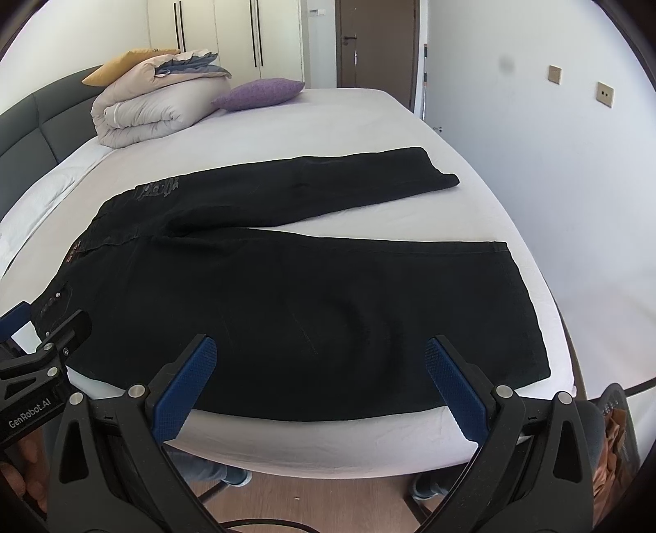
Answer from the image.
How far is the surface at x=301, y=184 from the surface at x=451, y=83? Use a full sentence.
As the crow flies, the surface at x=301, y=184 to the surface at x=451, y=83 is 240.0 centimeters.
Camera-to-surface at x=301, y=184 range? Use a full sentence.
The estimated depth of the surface at x=301, y=184 from the camera is 42.4 centimeters.
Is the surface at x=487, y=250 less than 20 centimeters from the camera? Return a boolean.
false
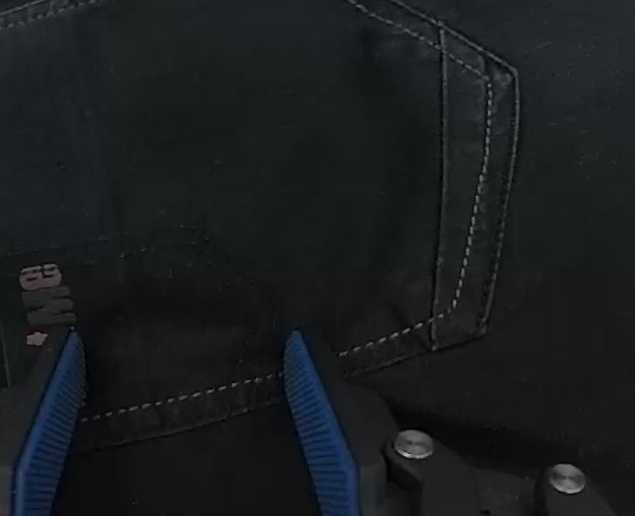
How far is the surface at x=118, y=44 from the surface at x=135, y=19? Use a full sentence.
As the crow flies, the surface at x=118, y=44 to the surface at x=135, y=19 is 1.0 centimeters.
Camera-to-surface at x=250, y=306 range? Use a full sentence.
The estimated depth of the surface at x=250, y=306 from the camera is 13.6 centimeters.
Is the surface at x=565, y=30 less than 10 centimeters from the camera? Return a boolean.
false
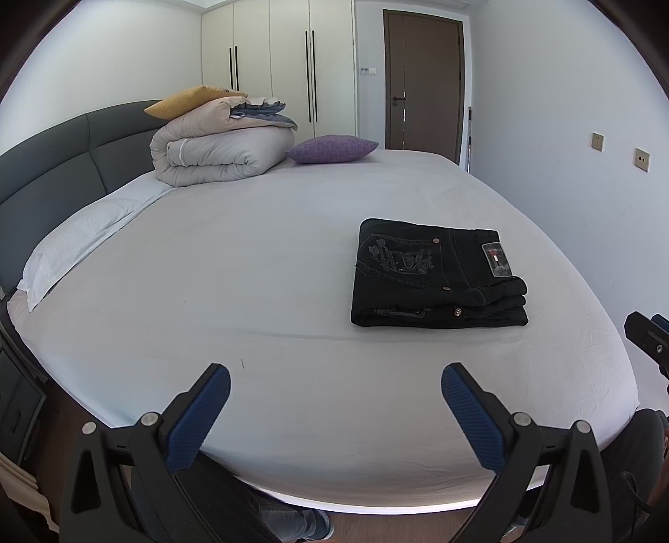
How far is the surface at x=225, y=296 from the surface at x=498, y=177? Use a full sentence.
As the crow flies, the surface at x=225, y=296 to the surface at x=498, y=177 is 271.8 centimeters.
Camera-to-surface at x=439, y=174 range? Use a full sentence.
The estimated depth of the surface at x=439, y=174 from the camera is 100.8 centimeters.
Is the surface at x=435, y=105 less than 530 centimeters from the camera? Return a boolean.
true
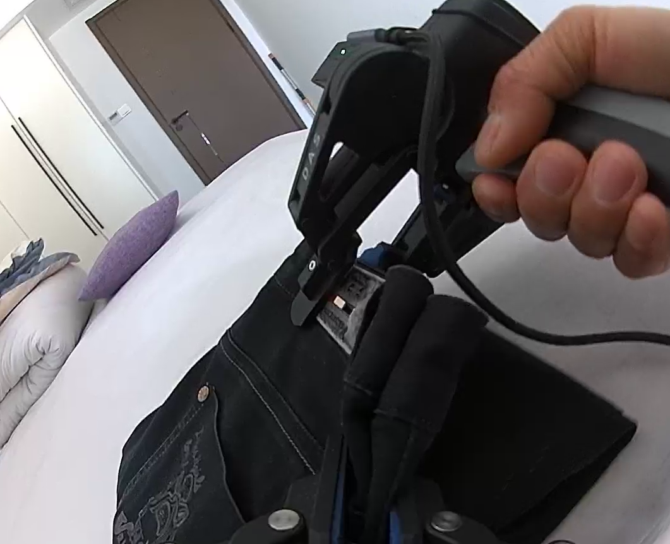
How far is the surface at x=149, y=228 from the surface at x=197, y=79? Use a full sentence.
As the crow flies, the surface at x=149, y=228 to the surface at x=197, y=79 is 230.9 centimeters.
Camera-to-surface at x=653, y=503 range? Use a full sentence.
The estimated depth of the surface at x=653, y=503 from the camera is 10.9 centimeters.
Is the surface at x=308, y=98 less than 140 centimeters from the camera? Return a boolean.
false
